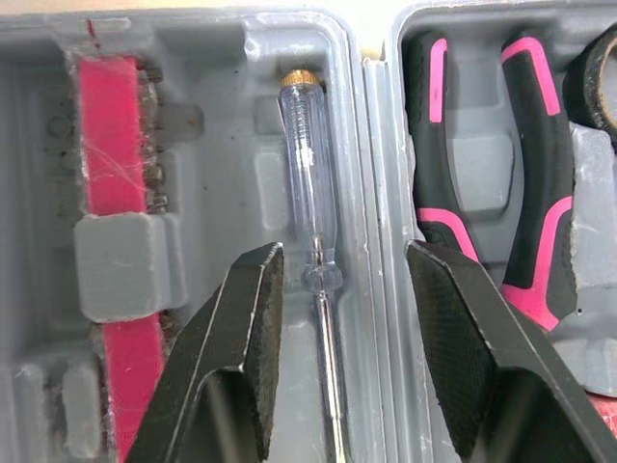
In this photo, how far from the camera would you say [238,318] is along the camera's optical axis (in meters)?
0.065

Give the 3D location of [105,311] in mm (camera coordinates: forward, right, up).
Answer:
(109, -59, -23)

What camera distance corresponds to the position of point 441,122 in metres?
0.120

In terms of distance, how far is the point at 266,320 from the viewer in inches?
2.75

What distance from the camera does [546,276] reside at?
121 mm

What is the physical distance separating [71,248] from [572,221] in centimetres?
16.6

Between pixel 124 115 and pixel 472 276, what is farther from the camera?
pixel 124 115

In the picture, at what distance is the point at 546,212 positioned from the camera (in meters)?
0.121

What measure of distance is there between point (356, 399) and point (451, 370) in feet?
0.201

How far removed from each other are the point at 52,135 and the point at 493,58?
5.87 inches

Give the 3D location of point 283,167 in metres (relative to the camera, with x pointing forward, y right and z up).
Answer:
(0.122, -0.008, 0.021)

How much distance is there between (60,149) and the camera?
0.119 metres

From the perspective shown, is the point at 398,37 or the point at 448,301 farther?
the point at 398,37

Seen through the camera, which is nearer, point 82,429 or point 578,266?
point 82,429

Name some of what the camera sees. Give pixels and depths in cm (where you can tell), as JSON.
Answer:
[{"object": "clear-handled screwdriver", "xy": [306, 174]}, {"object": "pink bit holder", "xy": [114, 193], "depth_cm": 10.9}]

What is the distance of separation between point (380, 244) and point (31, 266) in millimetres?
111

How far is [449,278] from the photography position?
0.233 feet

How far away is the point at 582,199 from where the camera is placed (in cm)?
13.1
